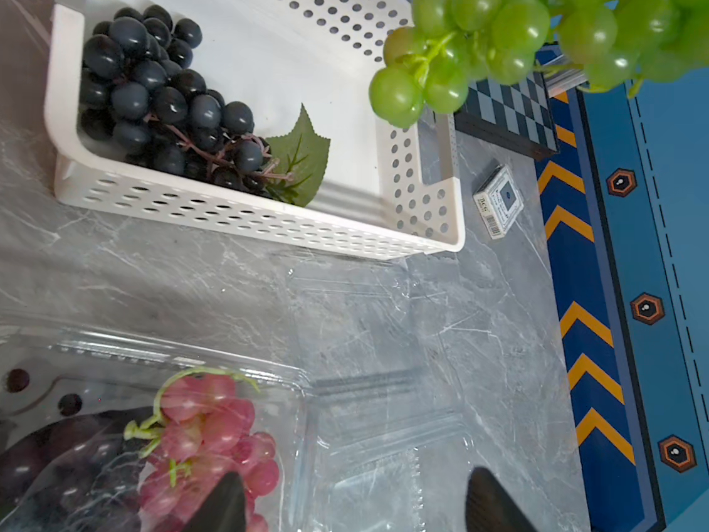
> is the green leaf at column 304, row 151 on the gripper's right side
nope
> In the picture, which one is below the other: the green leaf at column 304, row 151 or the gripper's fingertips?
The gripper's fingertips appear below the green leaf at column 304, row 151 in the picture.
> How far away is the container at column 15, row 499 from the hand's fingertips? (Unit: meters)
0.138 meters away.
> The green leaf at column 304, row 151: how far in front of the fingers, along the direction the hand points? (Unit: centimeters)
23.1 centimeters.
